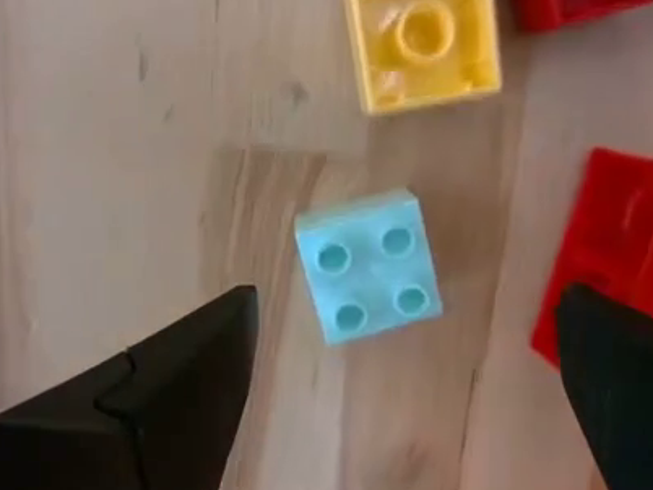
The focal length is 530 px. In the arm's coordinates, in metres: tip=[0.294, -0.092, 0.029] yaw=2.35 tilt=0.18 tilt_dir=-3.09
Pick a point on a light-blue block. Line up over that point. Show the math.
Light-blue block: at (369, 266)
Going straight down, the gripper lands at: (387, 271)
Gap right in the image ≈ -0.005 m
Gap up in the image ≈ 0.001 m
Image right, in the arm's axes = (cos(yaw), sin(yaw)) = (cos(2.35), sin(2.35)) = (-0.703, 0.711)
Image up, in the arm's axes = (-sin(yaw), cos(yaw)) = (-0.711, -0.703)
Move = gap right × image right + gap up × image up = -0.005 × (-0.703, 0.711) + 0.001 × (-0.711, -0.703) = (0.003, -0.004) m
Target = tip + move = (0.294, -0.092) + (0.003, -0.004) = (0.297, -0.096) m
Length of the move = √(0.003² + (-0.004)²) = 0.005 m
Lined up before moving (within 0.02 m)? 0.005 < 0.02, so yes
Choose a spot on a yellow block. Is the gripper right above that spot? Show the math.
Yellow block: at (424, 28)
Going straight down, the gripper lands at: (387, 271)
Gap right in the image ≈ 0.008 m
Gap up in the image ≈ 0.057 m
Image right, in the arm's axes = (cos(yaw), sin(yaw)) = (cos(2.35), sin(2.35)) = (-0.703, 0.711)
Image up, in the arm's axes = (-sin(yaw), cos(yaw)) = (-0.711, -0.703)
Move = gap right × image right + gap up × image up = 0.008 × (-0.703, 0.711) + 0.057 × (-0.711, -0.703) = (-0.046, -0.034) m
Target = tip + move = (0.294, -0.092) + (-0.046, -0.034) = (0.248, -0.126) m
Length of the move = √((-0.046)² + (-0.034)²) = 0.057 m
Lined up (within 0.02 m)? 0.057 ≥ 0.02, so no
